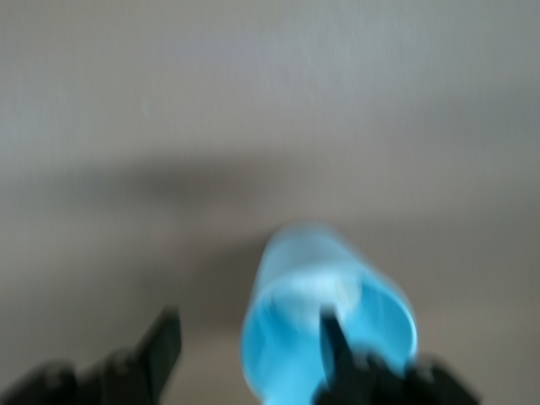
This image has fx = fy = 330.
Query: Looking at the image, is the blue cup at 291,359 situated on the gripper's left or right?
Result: right
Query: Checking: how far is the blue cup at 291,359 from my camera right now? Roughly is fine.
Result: 7 inches
